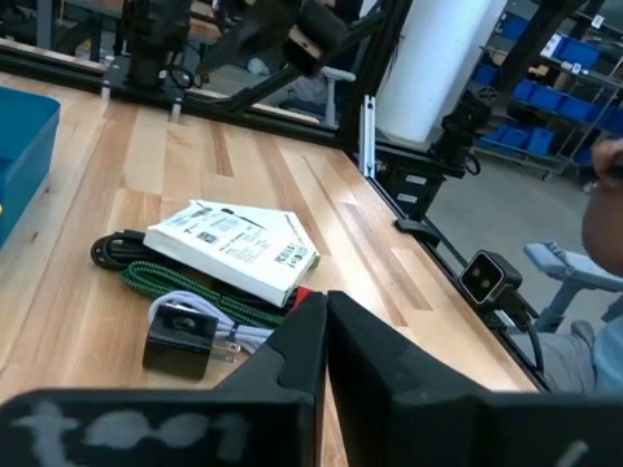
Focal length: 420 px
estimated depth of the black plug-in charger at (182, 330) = 253 millimeters.
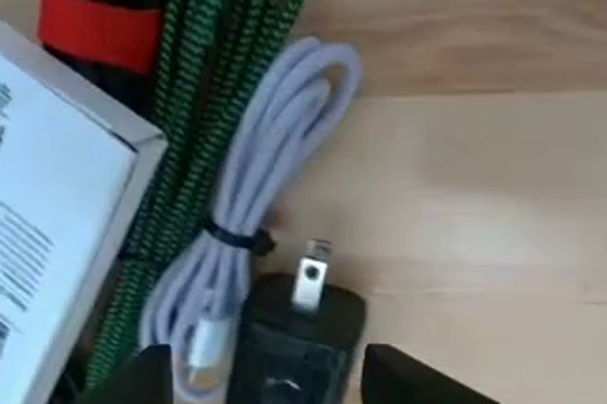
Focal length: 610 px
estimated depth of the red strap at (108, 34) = 147 millimeters.
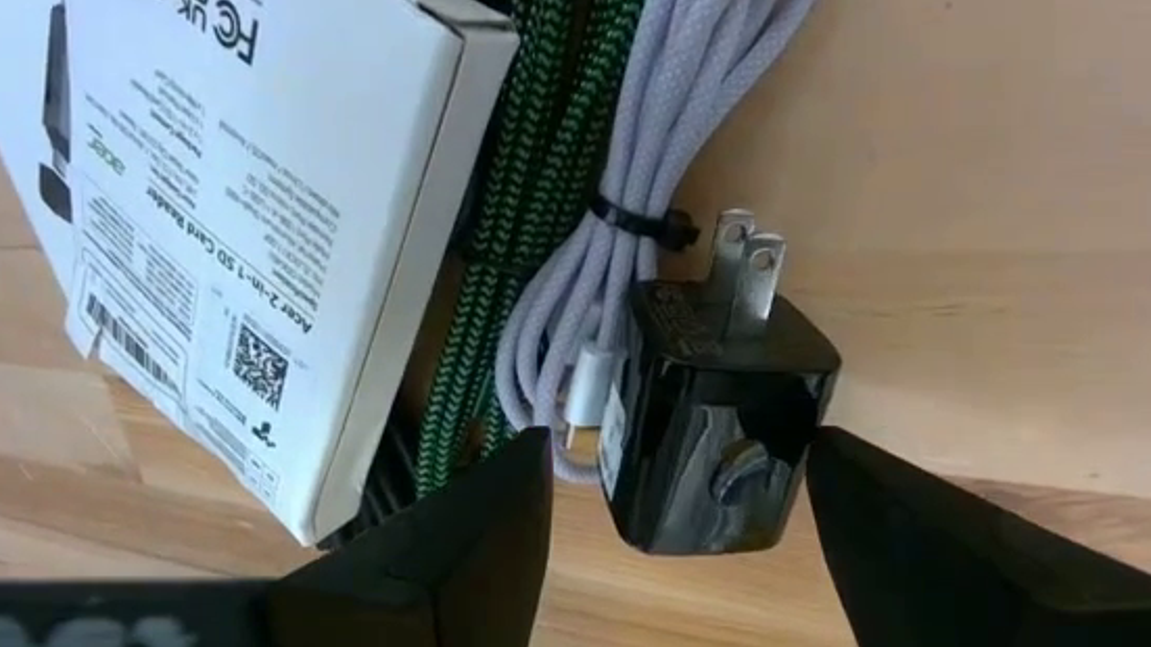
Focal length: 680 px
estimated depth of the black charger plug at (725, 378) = 100 millimeters.
